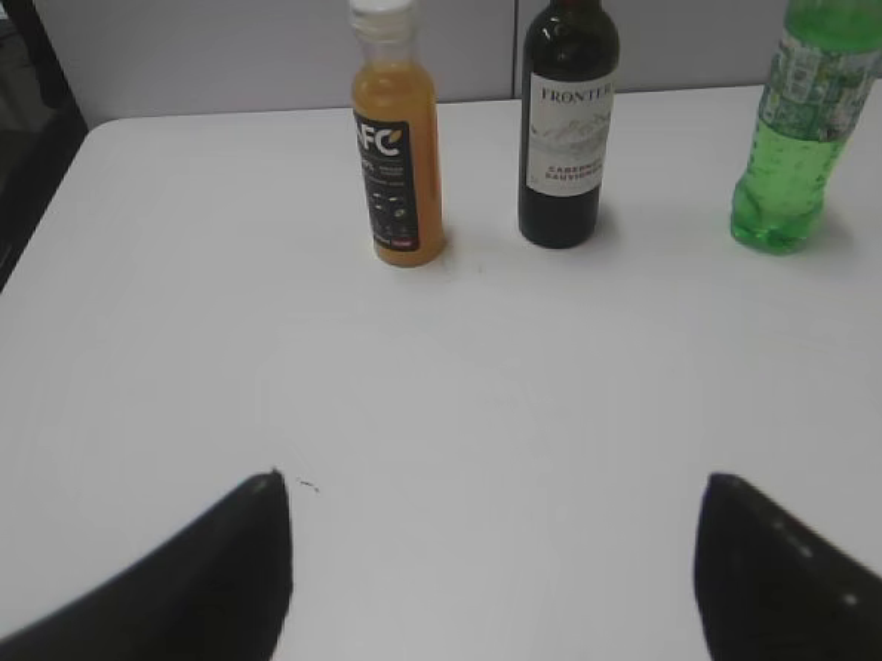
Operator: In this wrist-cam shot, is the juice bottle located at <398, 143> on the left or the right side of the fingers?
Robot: left
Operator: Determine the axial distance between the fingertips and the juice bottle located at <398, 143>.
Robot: 36.7 centimeters
